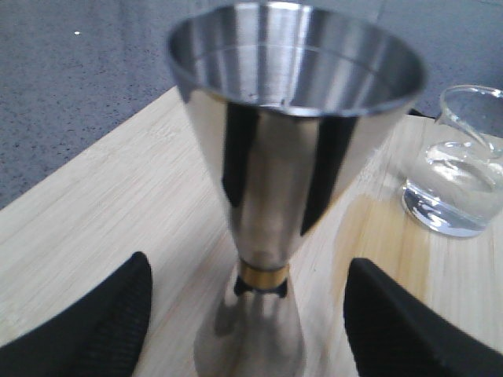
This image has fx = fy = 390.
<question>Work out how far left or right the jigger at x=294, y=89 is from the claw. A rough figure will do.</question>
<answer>right: 1 cm</answer>
